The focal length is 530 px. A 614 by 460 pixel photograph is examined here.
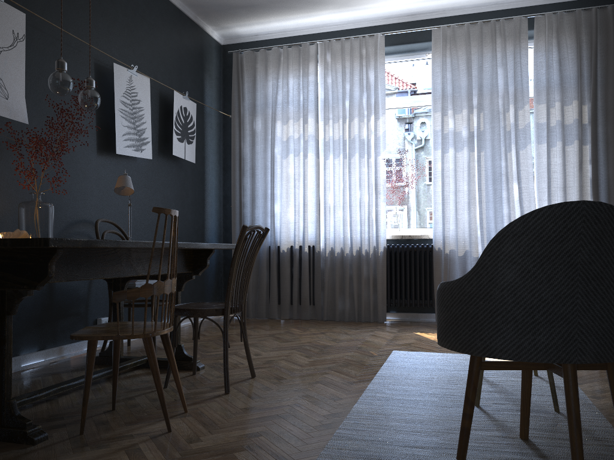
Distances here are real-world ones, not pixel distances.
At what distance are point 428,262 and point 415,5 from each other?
242 cm

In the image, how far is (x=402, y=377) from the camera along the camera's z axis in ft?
9.30

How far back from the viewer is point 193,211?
516 cm

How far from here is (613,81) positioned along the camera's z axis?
4.52 metres

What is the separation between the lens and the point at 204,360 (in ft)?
10.9

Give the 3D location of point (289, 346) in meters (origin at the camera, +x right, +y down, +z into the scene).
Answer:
(-0.13, 0.77, 3.81)

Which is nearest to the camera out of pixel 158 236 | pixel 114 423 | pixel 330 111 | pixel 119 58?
pixel 114 423

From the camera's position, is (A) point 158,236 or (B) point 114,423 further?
(A) point 158,236

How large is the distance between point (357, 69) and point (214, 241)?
7.40 ft

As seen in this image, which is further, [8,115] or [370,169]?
[370,169]

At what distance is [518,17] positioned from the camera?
4737 mm

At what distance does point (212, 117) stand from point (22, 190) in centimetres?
271

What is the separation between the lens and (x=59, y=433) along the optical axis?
1991 mm

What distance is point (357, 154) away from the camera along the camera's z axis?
5.18 metres

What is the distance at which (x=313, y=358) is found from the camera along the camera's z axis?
3370 mm

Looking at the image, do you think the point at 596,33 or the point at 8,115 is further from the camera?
the point at 596,33

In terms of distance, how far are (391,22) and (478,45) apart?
0.91m

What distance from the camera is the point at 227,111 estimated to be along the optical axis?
577 cm

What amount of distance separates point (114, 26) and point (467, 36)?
3055mm

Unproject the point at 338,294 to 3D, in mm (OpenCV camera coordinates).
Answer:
(305, 543, 5158)

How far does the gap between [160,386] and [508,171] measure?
3760 millimetres

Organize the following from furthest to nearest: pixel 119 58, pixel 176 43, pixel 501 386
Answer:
1. pixel 176 43
2. pixel 119 58
3. pixel 501 386

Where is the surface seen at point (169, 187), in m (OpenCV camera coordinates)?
(-1.22, -0.45, 4.74)
